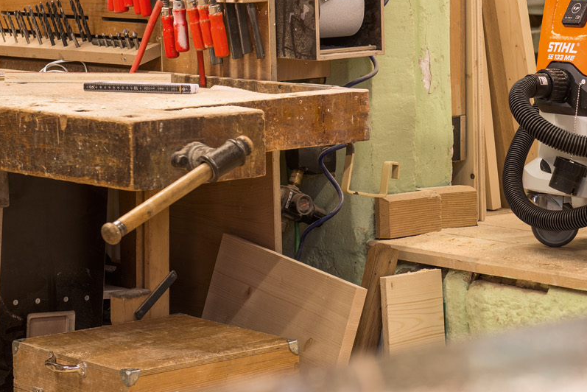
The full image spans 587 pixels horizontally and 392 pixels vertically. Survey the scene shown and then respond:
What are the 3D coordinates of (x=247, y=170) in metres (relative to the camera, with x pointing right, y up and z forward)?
(-0.10, 0.06, 3.03)

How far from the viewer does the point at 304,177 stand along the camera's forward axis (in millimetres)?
4099

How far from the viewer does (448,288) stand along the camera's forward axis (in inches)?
153

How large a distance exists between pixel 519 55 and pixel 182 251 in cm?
137

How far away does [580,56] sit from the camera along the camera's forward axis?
3518mm

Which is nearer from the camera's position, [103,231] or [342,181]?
[103,231]

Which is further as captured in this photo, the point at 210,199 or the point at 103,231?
the point at 210,199

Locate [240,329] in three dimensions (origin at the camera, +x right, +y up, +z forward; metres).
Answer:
(-0.13, -0.33, 3.51)

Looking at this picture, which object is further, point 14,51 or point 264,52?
point 14,51

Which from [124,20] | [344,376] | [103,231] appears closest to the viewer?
[344,376]

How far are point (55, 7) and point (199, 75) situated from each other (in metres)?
0.99

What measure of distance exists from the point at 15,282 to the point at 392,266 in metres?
1.06

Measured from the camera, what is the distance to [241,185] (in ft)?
12.8

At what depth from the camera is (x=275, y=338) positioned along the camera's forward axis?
3389 mm

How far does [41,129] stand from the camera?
3.04 metres

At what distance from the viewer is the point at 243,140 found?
3.02 meters

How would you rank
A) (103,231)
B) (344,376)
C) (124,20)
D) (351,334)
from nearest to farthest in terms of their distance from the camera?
(344,376) < (103,231) < (351,334) < (124,20)

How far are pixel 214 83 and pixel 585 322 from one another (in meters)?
2.64

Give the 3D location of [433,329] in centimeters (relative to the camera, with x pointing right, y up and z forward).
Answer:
(40, -38, 391)

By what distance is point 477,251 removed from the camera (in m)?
3.83

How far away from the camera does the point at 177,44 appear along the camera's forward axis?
3.64 metres

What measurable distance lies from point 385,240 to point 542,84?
74 cm

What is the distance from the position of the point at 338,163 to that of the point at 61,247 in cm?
86
